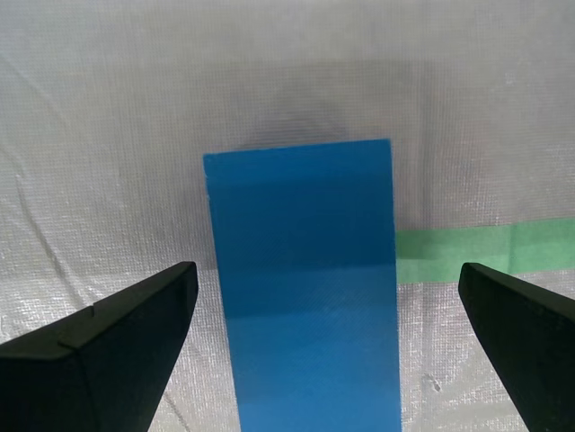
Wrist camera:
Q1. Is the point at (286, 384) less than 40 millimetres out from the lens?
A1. Nope

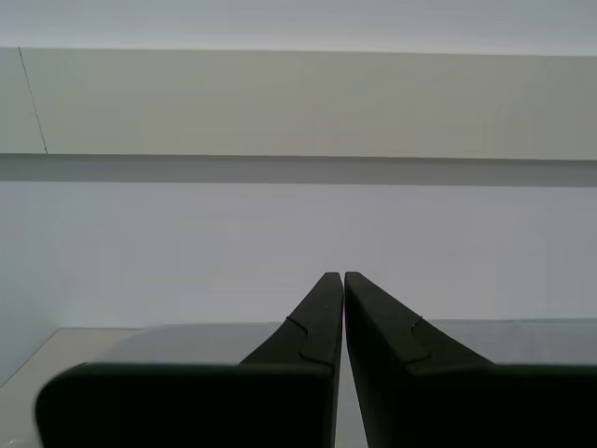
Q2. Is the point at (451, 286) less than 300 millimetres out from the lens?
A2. Nope

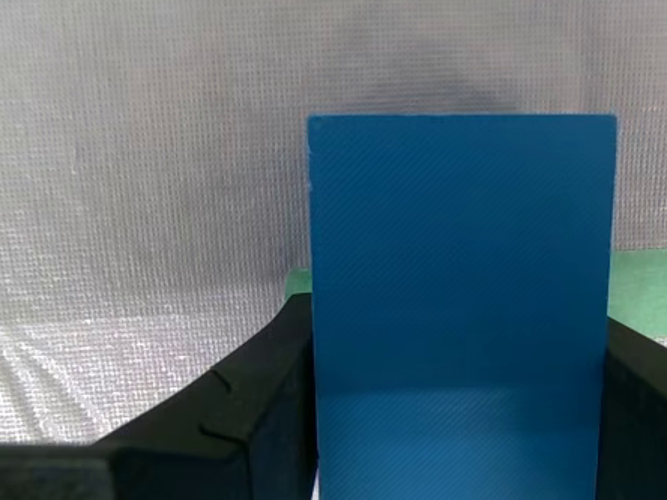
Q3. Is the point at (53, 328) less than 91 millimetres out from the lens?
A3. Nope

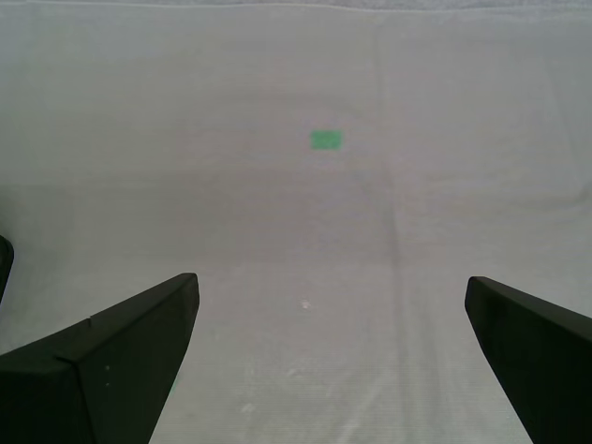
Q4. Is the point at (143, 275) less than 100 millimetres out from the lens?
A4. Nope

